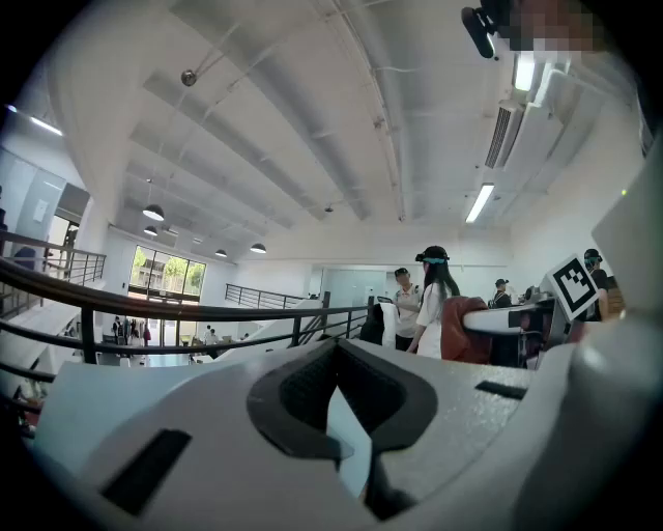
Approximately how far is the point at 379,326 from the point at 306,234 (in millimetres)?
4269

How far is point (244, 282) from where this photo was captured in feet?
19.083

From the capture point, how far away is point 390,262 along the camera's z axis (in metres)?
3.948

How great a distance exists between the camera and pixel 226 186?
330.4 centimetres

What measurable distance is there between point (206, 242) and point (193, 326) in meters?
3.206

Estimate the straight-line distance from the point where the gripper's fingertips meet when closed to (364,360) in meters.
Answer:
0.036

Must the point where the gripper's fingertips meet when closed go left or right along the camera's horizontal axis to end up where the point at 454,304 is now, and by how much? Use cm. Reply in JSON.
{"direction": "right", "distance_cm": 15.8}

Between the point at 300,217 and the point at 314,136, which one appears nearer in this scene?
the point at 314,136

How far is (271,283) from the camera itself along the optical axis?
5.299 metres

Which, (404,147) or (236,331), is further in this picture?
(236,331)

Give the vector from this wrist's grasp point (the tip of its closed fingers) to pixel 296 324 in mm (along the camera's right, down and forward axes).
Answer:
(-328, 507, 1239)

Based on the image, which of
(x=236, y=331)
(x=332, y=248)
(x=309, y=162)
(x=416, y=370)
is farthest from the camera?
(x=236, y=331)

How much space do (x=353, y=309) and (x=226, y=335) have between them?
5387 millimetres

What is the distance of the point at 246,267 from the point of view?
5898mm

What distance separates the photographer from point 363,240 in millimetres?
4356

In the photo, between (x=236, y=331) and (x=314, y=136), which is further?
(x=236, y=331)

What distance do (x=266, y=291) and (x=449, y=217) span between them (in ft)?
20.084

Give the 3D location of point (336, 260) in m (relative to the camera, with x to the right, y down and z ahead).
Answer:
(0.119, -0.052, 4.496)

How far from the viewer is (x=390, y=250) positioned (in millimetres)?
4012

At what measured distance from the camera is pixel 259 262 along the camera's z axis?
5706mm

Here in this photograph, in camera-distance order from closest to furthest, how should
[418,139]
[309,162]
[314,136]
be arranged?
[418,139]
[314,136]
[309,162]

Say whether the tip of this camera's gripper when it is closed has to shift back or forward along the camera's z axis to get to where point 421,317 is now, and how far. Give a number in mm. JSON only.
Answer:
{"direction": "forward", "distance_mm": 883}

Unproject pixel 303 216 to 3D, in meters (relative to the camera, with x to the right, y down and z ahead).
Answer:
(-0.914, -1.463, 4.763)

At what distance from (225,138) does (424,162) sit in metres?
3.537

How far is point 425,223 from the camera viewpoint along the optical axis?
12.412 ft

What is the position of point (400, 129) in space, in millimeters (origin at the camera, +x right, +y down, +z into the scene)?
(933, -1826, 1647)

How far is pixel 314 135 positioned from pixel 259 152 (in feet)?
4.010
